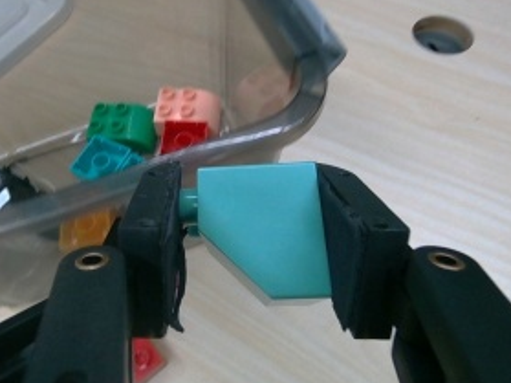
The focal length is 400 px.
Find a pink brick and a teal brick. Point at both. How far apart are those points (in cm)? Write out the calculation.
Pink brick: at (187, 109), depth ≈ 29.6 cm
Teal brick: at (103, 158), depth ≈ 27.8 cm
Gap across the image ≈ 6.9 cm
Depth gap = 29.6 - 27.8 = 1.8 cm
Total distance = √(gap across the image² + depth gap²) = √(6.9² + 1.8²) = 7.1 cm
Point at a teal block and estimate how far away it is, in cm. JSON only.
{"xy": [264, 228], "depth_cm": 9.2}
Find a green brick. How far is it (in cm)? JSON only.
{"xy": [121, 123], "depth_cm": 28.8}
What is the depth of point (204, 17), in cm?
27.0
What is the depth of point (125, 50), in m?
0.288
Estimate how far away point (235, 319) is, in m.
0.240
